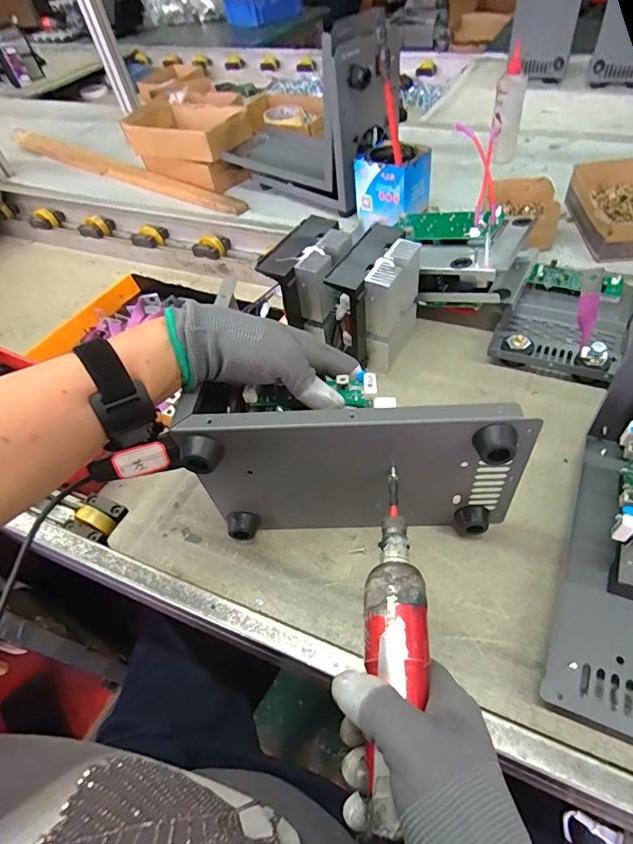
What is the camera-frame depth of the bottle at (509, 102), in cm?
83.9
